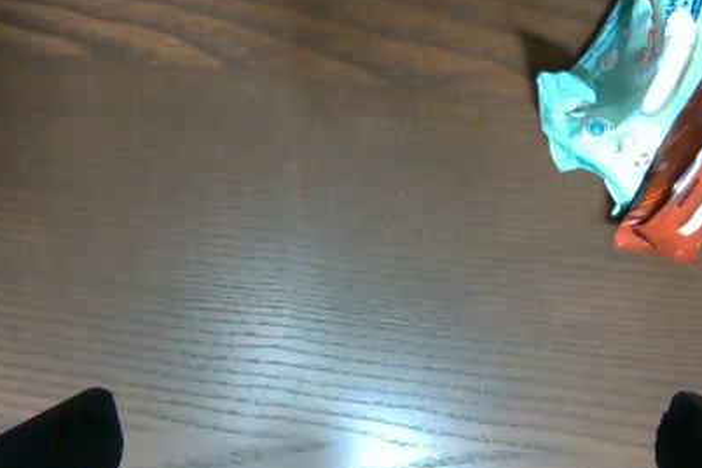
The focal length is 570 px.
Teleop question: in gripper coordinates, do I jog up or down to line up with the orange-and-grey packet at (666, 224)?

down

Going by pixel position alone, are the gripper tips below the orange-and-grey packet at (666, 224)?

yes

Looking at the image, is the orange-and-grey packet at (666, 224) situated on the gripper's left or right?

right

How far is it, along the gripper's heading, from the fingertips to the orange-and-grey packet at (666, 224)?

163 millimetres

